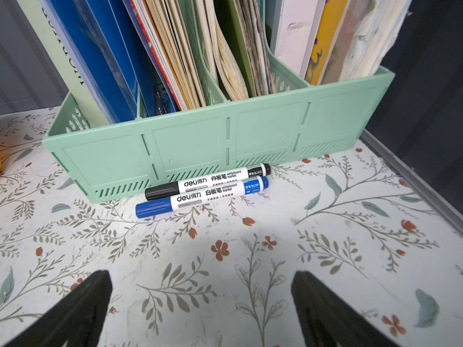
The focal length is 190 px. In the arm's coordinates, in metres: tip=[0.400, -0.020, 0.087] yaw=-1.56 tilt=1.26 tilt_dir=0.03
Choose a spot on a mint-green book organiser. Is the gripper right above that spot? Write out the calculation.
Mint-green book organiser: at (303, 122)
Where the gripper would land: (212, 318)
Error right in the picture ~ 0.103 m
Error up in the picture ~ 0.147 m
Picture right, in the arm's axes = (cos(yaw), sin(yaw)) = (cos(-1.56), sin(-1.56)) = (0.011, -1.000)
Picture up, in the arm's axes = (-sin(yaw), cos(yaw)) = (1.000, 0.011)
Move = error right * picture right + error up * picture up = 0.103 * (0.011, -1.000) + 0.147 * (1.000, 0.011) = (0.148, -0.101) m
Goal = tip + move = (0.400, -0.020) + (0.148, -0.101) = (0.548, -0.121) m
Length of the move = sqrt(0.148**2 + (-0.101)**2) = 0.179 m
Lined up (within 0.02 m)? 0.179 >= 0.02, so no
